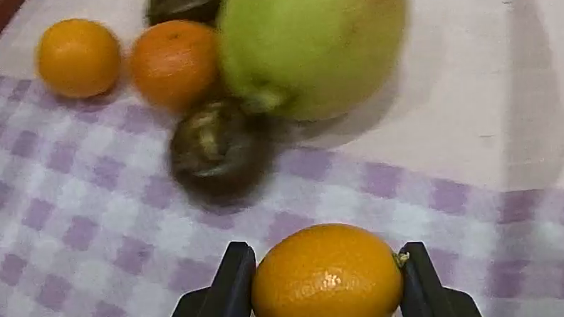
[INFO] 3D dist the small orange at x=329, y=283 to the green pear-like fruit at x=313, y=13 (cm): 7
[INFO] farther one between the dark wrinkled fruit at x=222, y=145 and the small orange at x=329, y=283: dark wrinkled fruit
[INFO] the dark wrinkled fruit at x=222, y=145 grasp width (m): 0.03
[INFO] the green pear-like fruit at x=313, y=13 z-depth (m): 0.12
